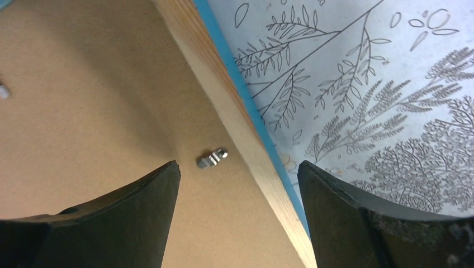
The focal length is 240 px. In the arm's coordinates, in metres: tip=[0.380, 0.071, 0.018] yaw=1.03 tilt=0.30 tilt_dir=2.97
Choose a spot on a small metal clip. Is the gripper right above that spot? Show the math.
Small metal clip: at (208, 161)
Spot straight below the gripper: (239, 160)
Error right in the image: about -0.019 m
Error up in the image: about -0.001 m
Image right, in the arm's axes = (cos(yaw), sin(yaw)) = (cos(1.03), sin(1.03)) = (0.515, 0.857)
Image up, in the arm's axes = (-sin(yaw), cos(yaw)) = (-0.857, 0.515)
Move = error right * image right + error up * image up = -0.019 * (0.515, 0.857) + (-0.001) * (-0.857, 0.515) = (-0.009, -0.017) m
Goal = tip + move = (0.380, 0.071) + (-0.009, -0.017) = (0.371, 0.054) m
Length of the move = sqrt((-0.009)^2 + (-0.017)^2) = 0.019 m
Lined up (within 0.02 m)? 0.019 < 0.02, so yes
